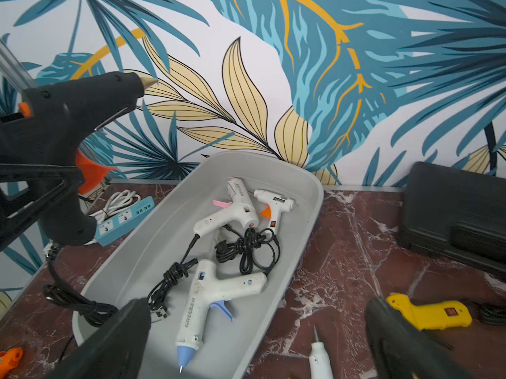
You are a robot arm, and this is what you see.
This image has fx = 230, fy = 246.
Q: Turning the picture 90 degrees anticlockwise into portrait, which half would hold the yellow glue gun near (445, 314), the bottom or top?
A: top
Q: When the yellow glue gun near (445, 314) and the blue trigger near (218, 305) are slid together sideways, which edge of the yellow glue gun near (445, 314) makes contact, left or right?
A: left
